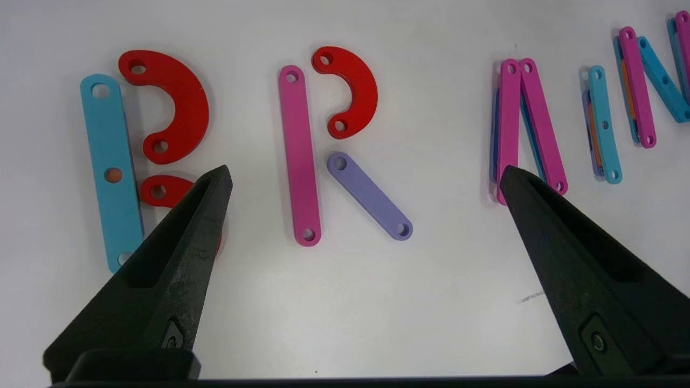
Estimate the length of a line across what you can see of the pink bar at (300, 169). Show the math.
Real span ≈ 12.9 cm
Opposite edges: (289, 65), (309, 245)
Apparent span = √((309 − 289)² + (245 − 65)²) = 181 px
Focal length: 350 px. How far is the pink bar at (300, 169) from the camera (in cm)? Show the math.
Distance = focal length × real span / apparent span = 350 × 12.9 / 181 = 24.9 cm
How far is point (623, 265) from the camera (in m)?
0.08
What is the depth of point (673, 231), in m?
0.38
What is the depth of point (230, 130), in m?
0.24
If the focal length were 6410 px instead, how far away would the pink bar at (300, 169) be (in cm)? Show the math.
Distance = focal length × real span / apparent span = 6410 × 12.9 / 181 = 456.8 cm
